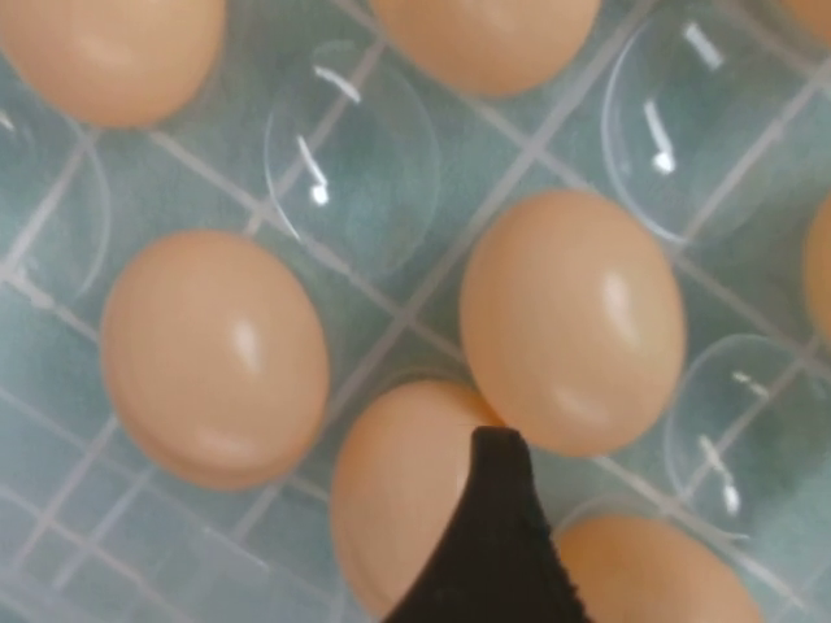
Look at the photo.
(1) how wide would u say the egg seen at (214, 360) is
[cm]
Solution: I'd put it at 4.1 centimeters.
